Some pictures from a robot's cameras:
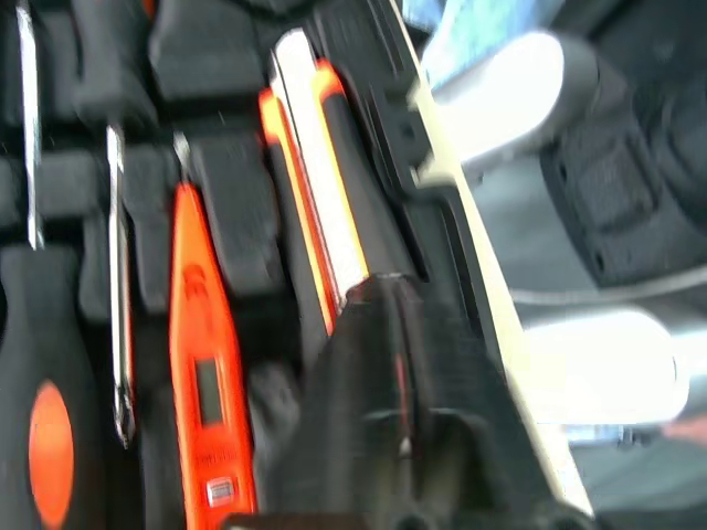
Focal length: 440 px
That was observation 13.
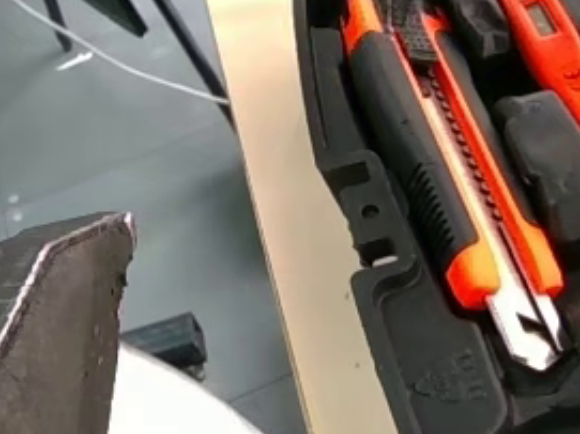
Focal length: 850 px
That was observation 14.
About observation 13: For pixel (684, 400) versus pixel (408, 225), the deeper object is pixel (684, 400).
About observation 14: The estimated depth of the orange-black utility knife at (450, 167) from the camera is 22.4 centimetres.
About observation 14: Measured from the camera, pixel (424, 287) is 21.0 centimetres away.
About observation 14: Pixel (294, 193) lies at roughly 26.9 centimetres from the camera.
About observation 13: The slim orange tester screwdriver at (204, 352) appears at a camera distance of 11.3 centimetres.
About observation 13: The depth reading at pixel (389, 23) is 15.5 centimetres.
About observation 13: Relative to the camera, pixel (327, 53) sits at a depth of 15.1 centimetres.
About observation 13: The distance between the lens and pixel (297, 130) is 14.0 centimetres.
